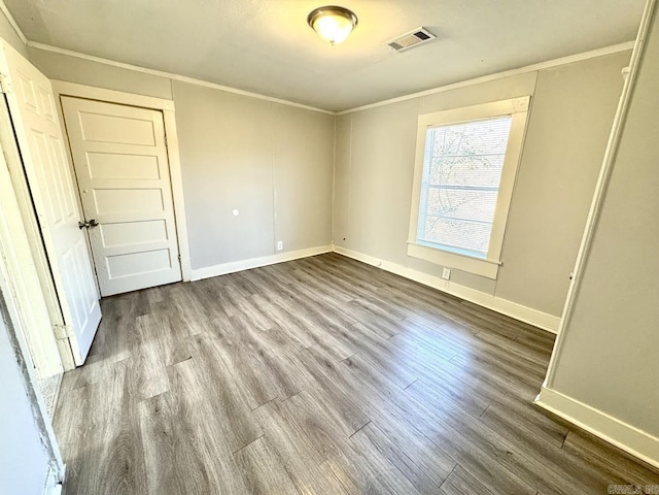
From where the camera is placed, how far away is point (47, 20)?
192 cm

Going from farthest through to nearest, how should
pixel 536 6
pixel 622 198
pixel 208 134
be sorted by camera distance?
pixel 208 134 > pixel 536 6 > pixel 622 198

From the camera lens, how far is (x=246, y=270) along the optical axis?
157 inches

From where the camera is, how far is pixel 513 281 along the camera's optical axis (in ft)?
9.13

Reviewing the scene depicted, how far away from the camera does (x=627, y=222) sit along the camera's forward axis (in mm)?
1347

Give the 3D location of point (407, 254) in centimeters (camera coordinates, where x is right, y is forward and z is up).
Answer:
(112, 378, -10)

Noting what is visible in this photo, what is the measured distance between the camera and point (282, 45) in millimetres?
2172

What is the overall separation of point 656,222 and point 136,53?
12.9 feet

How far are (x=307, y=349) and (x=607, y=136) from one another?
2.98m

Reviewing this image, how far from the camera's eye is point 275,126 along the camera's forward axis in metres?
3.88

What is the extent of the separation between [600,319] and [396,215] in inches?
102

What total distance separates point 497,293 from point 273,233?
3.16 m

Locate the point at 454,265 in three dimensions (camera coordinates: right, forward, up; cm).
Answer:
(155, 324, -22)

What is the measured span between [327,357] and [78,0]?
2980 millimetres

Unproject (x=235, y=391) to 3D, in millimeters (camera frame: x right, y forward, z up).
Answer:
(-635, 1766, -968)

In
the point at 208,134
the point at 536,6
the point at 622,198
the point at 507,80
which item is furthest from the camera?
the point at 208,134

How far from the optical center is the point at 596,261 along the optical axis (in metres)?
1.45

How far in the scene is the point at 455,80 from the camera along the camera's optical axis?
289 cm

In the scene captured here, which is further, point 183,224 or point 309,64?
point 183,224

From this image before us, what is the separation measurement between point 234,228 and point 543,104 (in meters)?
3.78

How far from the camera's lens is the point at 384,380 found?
1.90 meters

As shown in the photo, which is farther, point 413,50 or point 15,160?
point 413,50

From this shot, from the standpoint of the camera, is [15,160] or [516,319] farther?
[516,319]
